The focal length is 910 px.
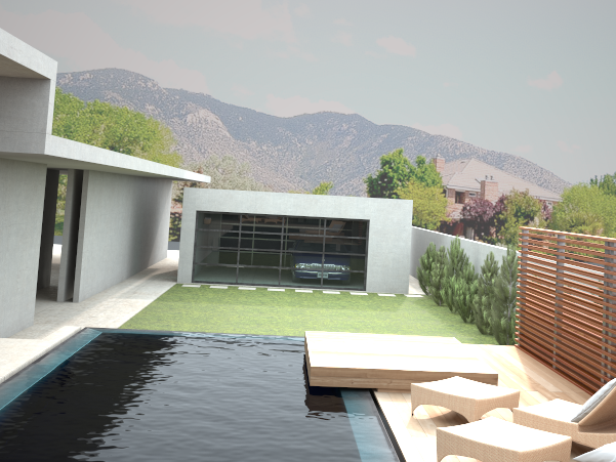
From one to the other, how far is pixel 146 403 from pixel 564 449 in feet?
12.9

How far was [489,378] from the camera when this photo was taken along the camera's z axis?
387 inches

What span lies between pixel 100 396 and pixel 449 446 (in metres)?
3.64

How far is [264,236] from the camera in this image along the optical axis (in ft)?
89.2

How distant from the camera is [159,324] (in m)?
18.3

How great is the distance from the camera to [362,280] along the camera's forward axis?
89.6 feet

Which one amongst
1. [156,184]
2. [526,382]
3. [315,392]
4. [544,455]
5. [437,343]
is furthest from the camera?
[156,184]

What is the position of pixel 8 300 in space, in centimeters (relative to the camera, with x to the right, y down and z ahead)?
(-494, 112, 1555)

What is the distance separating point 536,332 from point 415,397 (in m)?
4.09

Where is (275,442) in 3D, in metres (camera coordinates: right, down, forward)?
(-0.26, 1.71, 7.74)

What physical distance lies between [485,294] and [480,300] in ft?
0.72

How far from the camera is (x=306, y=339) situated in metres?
11.5

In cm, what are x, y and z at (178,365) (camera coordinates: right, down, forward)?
(-148, 153, 1082)

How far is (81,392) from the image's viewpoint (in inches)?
362

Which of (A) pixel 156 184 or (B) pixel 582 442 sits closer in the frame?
(B) pixel 582 442

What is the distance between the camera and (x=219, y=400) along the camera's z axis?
9.16 m

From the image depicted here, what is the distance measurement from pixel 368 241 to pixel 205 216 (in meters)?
4.88

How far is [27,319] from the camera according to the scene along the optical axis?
16813 mm

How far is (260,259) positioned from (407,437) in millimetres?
19325

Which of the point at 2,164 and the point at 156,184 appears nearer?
the point at 2,164

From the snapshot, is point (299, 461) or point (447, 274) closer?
point (299, 461)

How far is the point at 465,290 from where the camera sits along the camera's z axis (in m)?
20.8

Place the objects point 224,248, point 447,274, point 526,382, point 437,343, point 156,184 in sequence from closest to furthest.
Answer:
point 526,382 → point 437,343 → point 447,274 → point 224,248 → point 156,184
